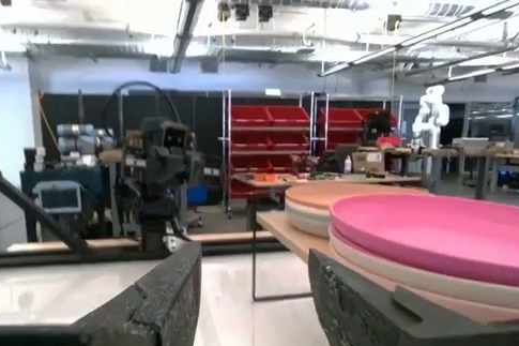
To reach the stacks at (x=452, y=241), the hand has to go right.
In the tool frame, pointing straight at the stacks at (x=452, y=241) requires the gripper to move down.
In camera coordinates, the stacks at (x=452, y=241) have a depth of 31.0cm.
